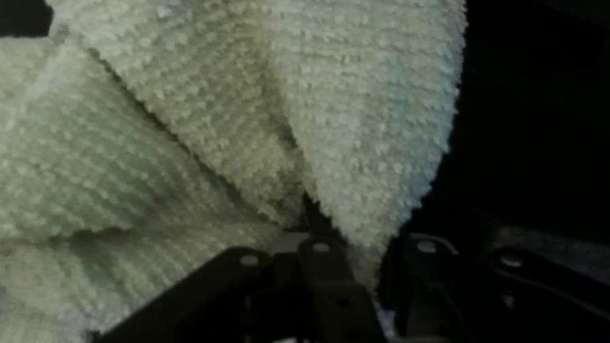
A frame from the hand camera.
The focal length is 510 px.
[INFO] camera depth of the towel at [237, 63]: 14.4 centimetres
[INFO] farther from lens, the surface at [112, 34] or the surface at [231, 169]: the surface at [231, 169]
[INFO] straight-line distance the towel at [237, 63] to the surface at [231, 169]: 3.2 centimetres
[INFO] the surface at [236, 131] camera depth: 15.0 centimetres
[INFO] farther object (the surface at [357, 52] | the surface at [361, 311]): the surface at [357, 52]
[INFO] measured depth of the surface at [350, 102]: 13.6 centimetres
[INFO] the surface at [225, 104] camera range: 14.7 centimetres
